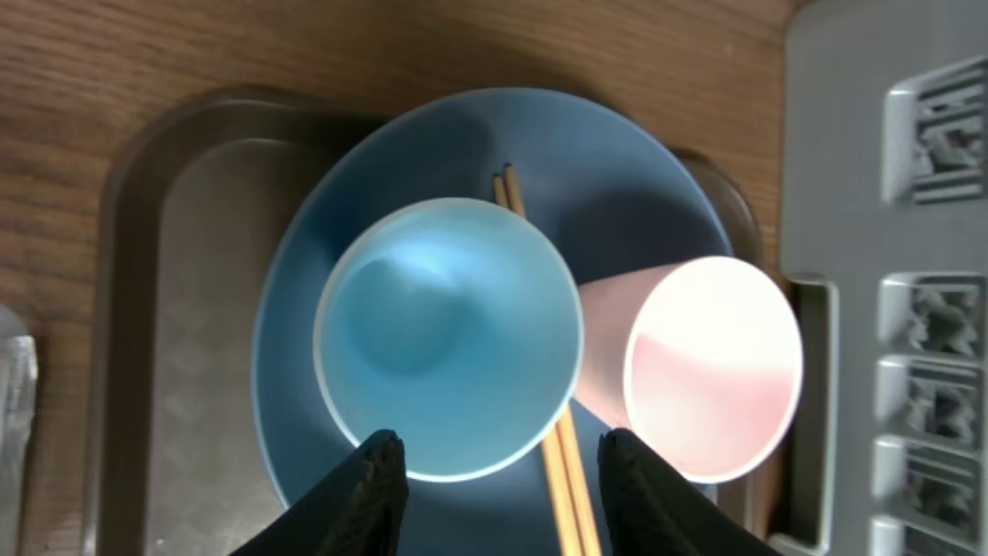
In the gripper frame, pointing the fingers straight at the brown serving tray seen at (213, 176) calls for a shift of 4.3 inches to the left and 0.9 inches up.
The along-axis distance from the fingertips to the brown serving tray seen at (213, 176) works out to 4.7 inches.
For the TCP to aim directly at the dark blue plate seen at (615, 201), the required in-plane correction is 2.2 inches to the right and 0.1 inches up.
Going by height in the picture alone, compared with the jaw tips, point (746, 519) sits lower.
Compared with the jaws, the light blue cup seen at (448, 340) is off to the left.
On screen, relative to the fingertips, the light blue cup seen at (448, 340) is higher.
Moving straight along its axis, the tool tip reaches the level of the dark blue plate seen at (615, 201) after 6.1 inches.
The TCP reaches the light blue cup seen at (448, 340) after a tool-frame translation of 0.8 inches to the left, 1.9 inches down and 4.5 inches forward.
